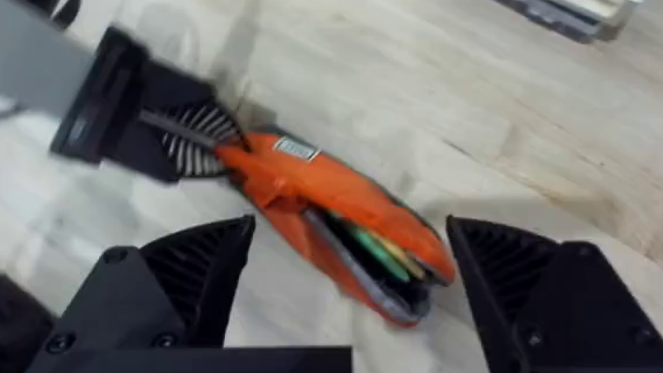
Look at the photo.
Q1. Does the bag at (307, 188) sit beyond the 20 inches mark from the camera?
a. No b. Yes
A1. a

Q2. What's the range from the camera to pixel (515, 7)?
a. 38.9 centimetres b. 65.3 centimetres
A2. a

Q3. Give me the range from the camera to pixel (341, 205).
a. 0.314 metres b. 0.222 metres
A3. a

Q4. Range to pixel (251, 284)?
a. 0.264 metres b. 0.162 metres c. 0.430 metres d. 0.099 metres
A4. c

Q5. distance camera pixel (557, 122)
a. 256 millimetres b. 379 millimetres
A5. b

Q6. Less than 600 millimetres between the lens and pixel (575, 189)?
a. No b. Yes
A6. b

